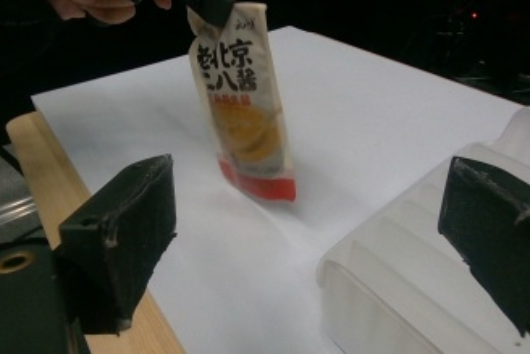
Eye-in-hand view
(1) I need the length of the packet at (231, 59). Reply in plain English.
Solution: In the real world, the longest dimension of the packet at (231, 59) is about 138 millimeters.
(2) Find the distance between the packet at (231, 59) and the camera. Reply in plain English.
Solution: The depth at the packet at (231, 59) is 250 millimeters.
